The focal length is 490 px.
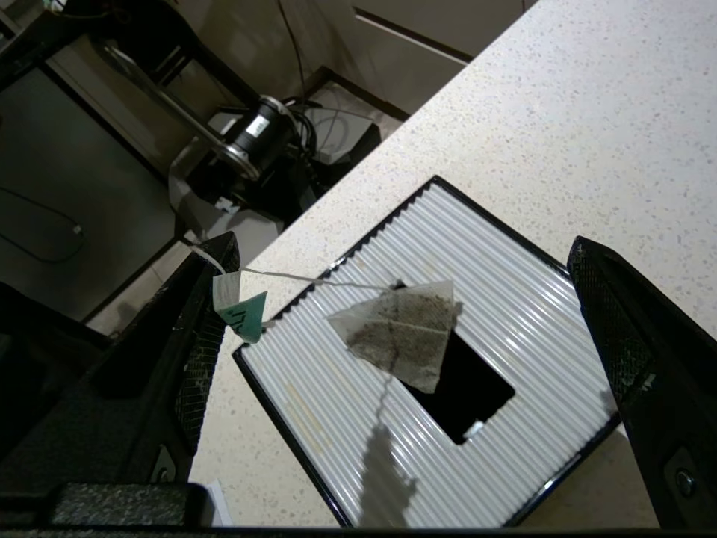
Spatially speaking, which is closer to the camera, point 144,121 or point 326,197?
point 326,197

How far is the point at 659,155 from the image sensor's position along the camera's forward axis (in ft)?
1.22

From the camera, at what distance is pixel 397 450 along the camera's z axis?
0.18 metres

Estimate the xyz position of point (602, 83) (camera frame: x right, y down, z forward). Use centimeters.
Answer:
(21.3, -16.2, 42.0)

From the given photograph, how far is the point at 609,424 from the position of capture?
0.17 m

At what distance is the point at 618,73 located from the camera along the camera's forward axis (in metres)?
0.42

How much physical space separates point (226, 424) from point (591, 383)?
0.29 meters

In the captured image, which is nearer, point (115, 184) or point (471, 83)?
point (471, 83)

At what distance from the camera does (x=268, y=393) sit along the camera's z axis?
21.1cm

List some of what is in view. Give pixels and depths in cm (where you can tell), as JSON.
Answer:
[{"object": "tea bag", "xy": [401, 334], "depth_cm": 19.9}, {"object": "small green-and-white paper tag", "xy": [238, 305]}]

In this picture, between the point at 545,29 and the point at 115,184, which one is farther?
the point at 115,184

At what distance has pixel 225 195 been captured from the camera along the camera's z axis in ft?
4.62

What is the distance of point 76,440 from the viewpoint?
73 mm

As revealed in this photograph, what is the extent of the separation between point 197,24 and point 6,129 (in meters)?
0.58

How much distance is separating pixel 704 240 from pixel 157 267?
5.633 feet

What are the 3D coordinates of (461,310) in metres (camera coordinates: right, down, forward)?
(0.043, 0.017, 0.203)

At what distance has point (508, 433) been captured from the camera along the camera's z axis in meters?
0.17

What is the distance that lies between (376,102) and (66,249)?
1112 mm
